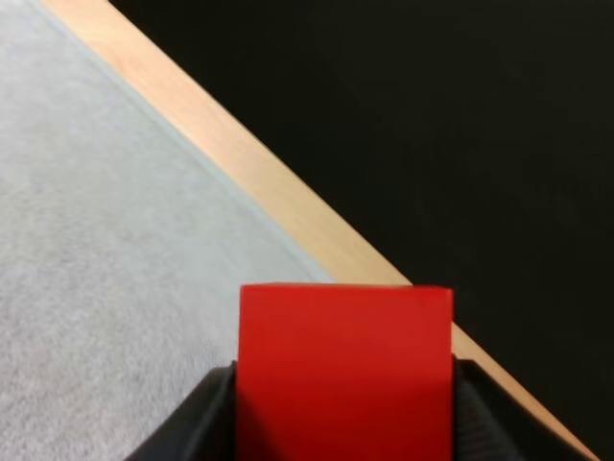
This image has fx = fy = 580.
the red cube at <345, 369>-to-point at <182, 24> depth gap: 351 mm.
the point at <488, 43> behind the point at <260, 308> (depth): 364 mm.
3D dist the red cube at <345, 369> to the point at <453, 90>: 373 mm.
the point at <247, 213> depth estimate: 337 mm.
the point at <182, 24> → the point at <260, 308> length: 403 mm.
